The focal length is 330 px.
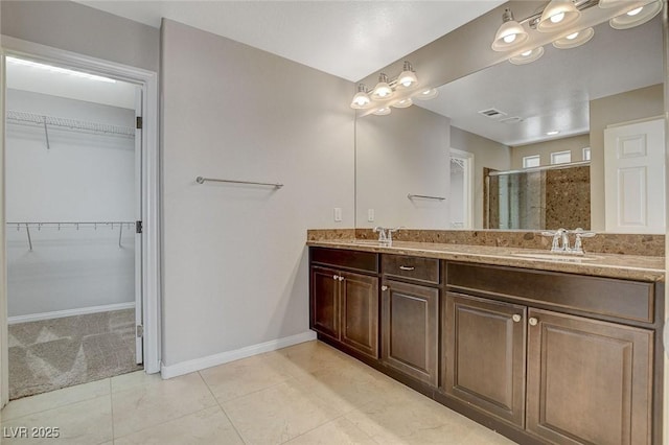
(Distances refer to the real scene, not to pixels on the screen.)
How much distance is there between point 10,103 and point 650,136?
4907mm

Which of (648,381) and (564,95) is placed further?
(564,95)

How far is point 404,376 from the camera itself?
1974 millimetres

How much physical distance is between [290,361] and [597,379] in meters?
1.78

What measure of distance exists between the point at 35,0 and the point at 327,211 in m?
2.23

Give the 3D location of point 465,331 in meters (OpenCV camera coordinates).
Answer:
(0.65, 0.54, 1.60)

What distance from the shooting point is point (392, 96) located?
106 inches

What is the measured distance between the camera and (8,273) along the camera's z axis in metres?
3.16

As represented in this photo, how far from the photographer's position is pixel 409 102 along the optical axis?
2602 millimetres

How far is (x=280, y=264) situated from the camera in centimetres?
259

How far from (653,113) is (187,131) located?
100 inches

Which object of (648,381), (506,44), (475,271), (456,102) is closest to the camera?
(648,381)

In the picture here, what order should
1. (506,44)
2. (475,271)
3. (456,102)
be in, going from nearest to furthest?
(475,271) < (506,44) < (456,102)

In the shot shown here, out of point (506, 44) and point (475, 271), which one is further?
point (506, 44)

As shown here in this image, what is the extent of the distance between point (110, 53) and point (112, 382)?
6.73 feet

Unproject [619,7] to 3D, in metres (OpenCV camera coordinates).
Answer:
(1.37, -1.03, 1.56)

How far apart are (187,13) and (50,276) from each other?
3.02 meters

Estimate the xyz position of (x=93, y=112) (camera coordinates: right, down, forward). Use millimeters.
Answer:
(-2647, -1211, 3582)

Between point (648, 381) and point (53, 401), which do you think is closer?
point (648, 381)

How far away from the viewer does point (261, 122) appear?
8.18 feet

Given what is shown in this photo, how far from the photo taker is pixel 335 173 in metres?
2.90

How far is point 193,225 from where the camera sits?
220 centimetres

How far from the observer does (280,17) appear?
2082 millimetres
